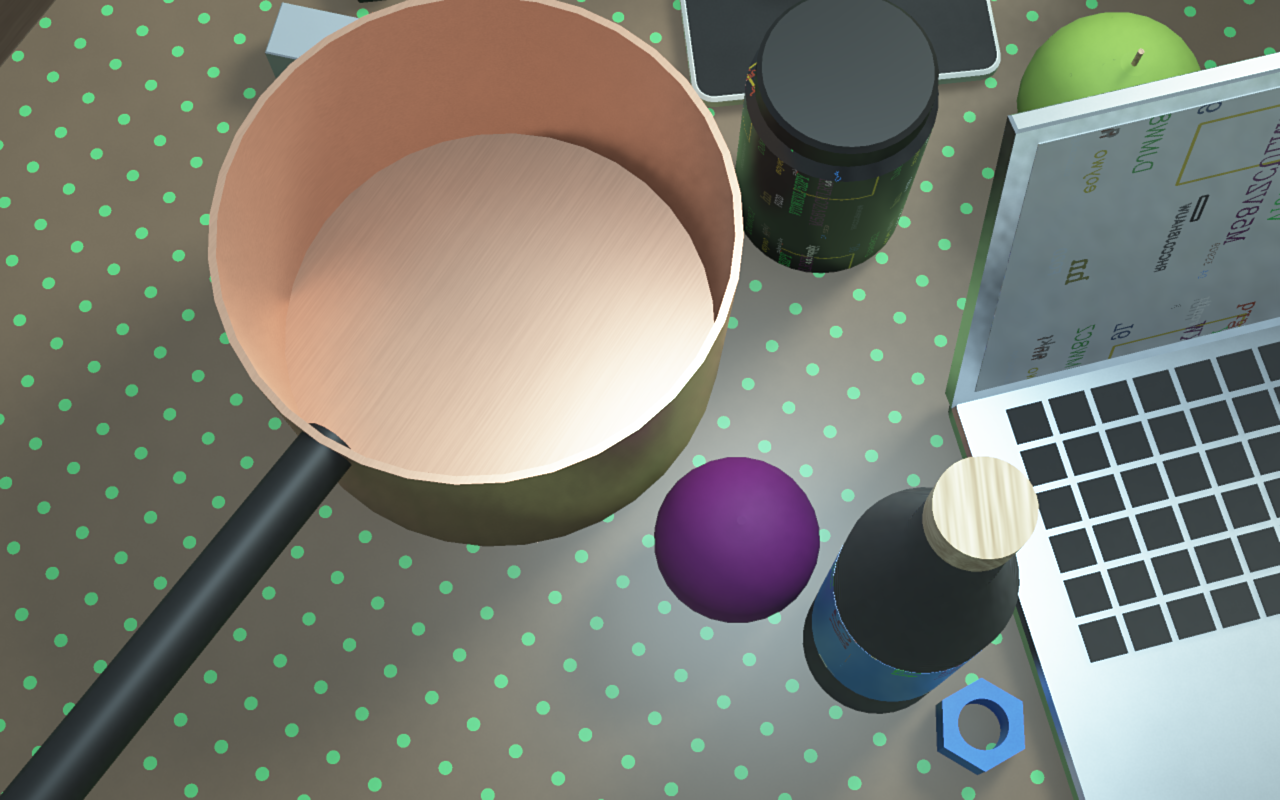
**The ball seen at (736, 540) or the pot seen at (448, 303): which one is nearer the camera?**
the ball

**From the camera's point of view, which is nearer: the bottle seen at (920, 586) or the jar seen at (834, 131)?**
the bottle

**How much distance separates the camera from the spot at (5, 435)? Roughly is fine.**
0.71 meters

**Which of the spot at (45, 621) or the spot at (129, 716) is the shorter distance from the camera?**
the spot at (129, 716)

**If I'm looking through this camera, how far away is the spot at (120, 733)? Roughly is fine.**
0.55 meters

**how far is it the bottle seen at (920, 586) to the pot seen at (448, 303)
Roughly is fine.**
0.29 meters

